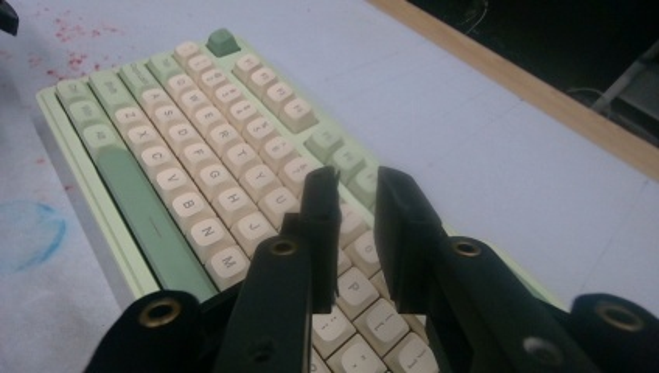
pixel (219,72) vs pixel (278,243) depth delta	5.8 inches.
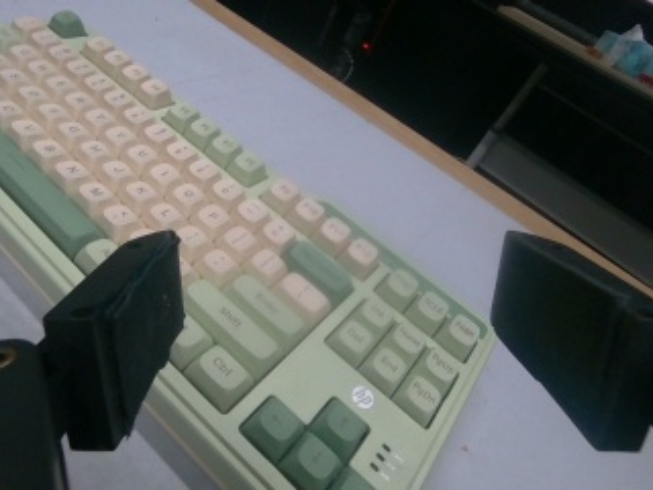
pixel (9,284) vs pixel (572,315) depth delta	4.1 inches.
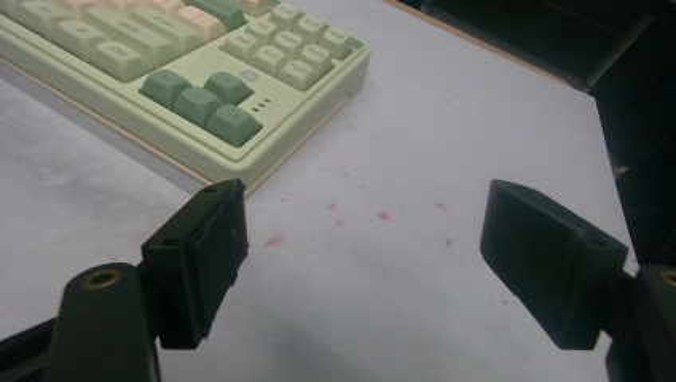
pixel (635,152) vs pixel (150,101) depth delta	34.8 inches.
